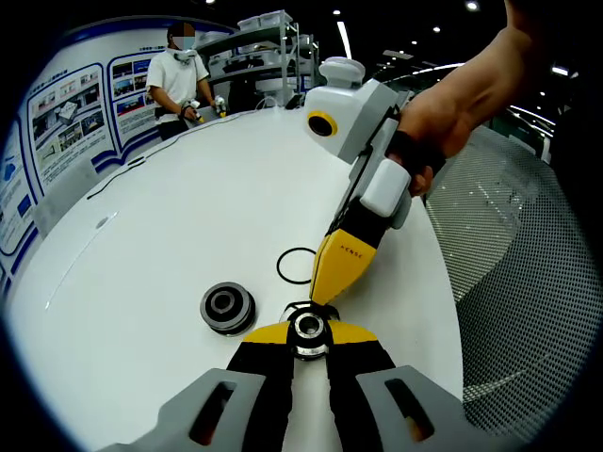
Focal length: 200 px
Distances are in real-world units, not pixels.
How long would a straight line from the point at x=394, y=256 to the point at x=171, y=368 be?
approximately 22.9 cm
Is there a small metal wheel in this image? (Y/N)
Y
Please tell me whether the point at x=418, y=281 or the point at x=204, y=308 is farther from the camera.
the point at x=418, y=281
